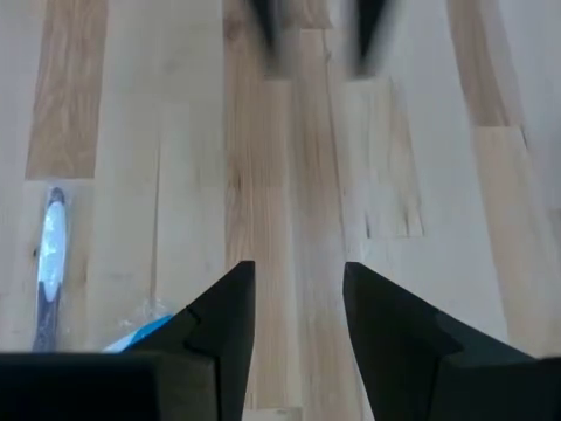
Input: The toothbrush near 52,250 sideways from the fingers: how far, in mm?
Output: Left 147 millimeters
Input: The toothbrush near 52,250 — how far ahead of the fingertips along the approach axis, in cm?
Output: 12.1 centimeters
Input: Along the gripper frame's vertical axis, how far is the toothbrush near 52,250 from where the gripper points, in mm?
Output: Down 53 millimeters
